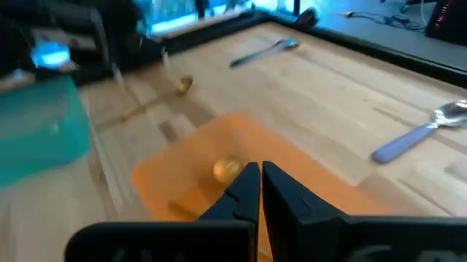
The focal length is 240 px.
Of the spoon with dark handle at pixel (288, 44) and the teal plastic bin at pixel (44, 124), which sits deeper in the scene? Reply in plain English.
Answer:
Comparing the spoon with dark handle at pixel (288, 44) with the teal plastic bin at pixel (44, 124), the object at greater depth is the spoon with dark handle.
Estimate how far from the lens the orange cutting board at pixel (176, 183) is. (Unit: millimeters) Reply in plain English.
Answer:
The orange cutting board at pixel (176, 183) appears at a camera distance of 278 mm.
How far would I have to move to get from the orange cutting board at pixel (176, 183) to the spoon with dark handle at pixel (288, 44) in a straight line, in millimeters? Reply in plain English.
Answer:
Straight-line distance, the orange cutting board at pixel (176, 183) to the spoon with dark handle at pixel (288, 44): 396 mm.
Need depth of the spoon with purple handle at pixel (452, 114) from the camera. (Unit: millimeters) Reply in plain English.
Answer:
From the viewpoint of this photo, the spoon with purple handle at pixel (452, 114) is 315 mm away.
